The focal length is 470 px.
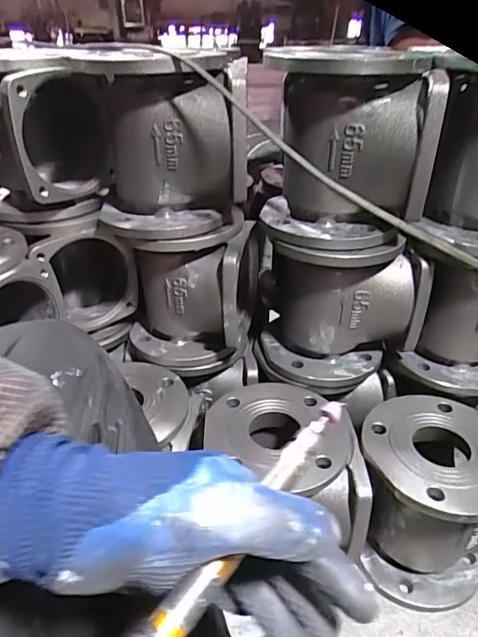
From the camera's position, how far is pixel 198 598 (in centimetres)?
20.0

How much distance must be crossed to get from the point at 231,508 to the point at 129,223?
459mm

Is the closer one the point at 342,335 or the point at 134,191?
the point at 134,191

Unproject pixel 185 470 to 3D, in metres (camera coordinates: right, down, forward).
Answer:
(-0.024, 0.067, 0.208)

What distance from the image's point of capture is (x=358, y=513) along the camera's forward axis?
1.746 ft

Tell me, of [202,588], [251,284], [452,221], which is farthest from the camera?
[251,284]

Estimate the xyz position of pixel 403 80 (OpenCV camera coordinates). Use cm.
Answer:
(15.9, -23.0, 45.7)

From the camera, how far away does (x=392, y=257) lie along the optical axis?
56.1cm

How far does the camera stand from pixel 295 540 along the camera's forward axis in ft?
0.67

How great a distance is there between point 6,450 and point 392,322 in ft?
1.70

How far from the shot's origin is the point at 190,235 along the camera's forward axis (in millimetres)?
581

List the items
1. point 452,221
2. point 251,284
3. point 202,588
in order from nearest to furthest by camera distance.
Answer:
point 202,588
point 452,221
point 251,284

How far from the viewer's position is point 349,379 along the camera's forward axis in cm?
64.6

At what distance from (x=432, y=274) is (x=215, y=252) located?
27.0 centimetres

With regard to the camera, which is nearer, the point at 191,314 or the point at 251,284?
the point at 191,314

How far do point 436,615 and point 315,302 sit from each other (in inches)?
16.18

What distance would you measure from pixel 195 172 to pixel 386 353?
385 millimetres

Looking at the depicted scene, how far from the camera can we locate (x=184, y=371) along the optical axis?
0.68 meters

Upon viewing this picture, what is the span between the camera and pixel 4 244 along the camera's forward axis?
0.58m

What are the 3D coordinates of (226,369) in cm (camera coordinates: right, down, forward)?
(-2.0, 7.9, 73.1)

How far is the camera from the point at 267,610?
262mm

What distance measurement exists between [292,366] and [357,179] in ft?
0.88

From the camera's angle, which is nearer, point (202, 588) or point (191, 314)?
point (202, 588)
